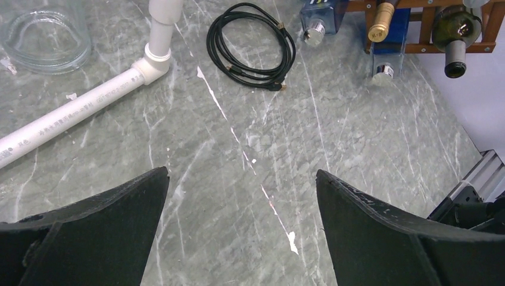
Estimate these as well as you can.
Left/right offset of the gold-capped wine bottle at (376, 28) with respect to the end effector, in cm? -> Looks like 19.8 cm to the right.
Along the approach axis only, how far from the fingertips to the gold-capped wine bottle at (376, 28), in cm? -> Approx. 31.5 cm.
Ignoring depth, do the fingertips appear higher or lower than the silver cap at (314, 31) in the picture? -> The fingertips are lower in the picture.
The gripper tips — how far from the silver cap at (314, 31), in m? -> Distance is 0.364 m.
